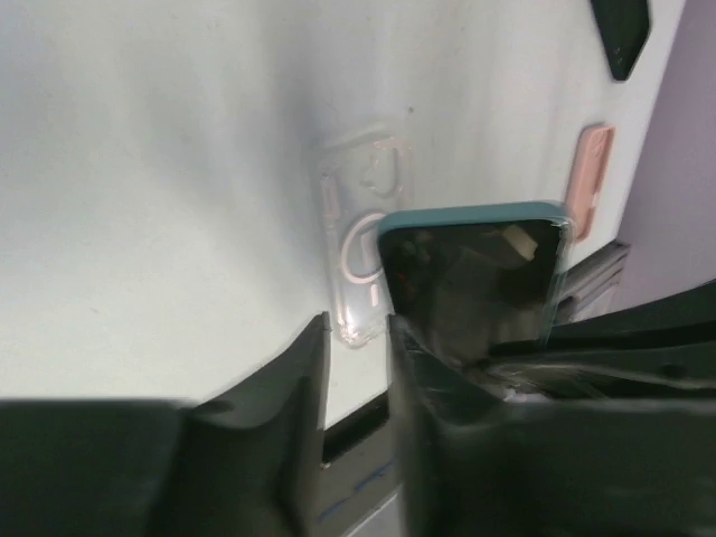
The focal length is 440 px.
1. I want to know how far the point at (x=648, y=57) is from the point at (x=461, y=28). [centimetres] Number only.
39.3
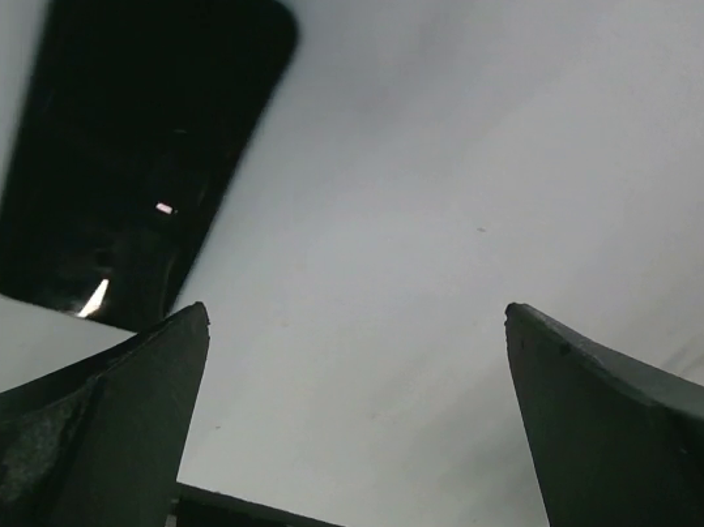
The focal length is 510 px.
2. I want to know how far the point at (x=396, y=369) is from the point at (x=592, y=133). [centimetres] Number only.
14.5
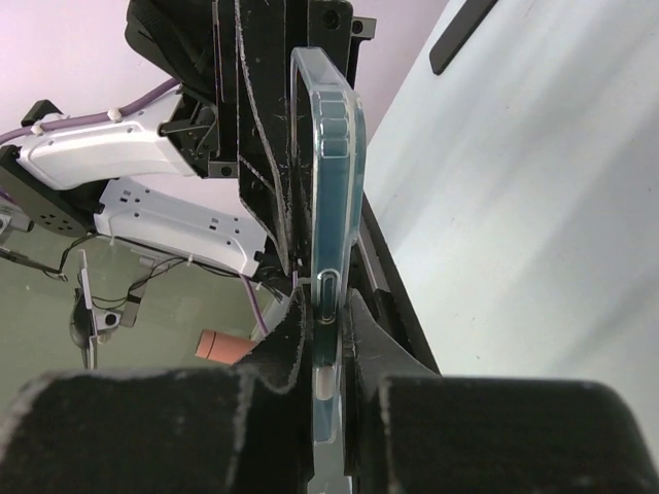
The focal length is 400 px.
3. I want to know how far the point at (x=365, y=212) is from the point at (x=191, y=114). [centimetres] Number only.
37.4
